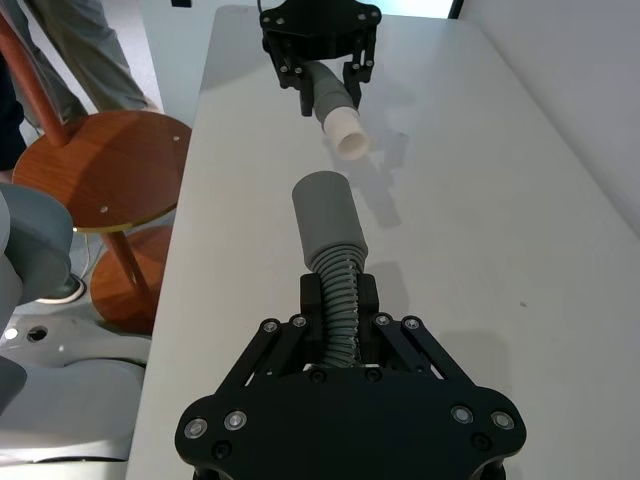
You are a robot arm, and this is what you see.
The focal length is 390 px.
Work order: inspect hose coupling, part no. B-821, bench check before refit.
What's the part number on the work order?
Part no. B-821
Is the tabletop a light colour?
Yes, the tabletop is whitish.
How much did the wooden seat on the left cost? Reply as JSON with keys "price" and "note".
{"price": null, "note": "can't tell the price from the photo"}
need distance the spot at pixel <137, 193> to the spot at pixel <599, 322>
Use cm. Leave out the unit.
68.4
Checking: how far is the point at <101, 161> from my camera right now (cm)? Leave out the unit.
74.5
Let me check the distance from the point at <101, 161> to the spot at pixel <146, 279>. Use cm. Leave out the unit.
39.6
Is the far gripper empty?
No, it's holding a grey tube with a whitish end.
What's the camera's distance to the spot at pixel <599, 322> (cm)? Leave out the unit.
33.8
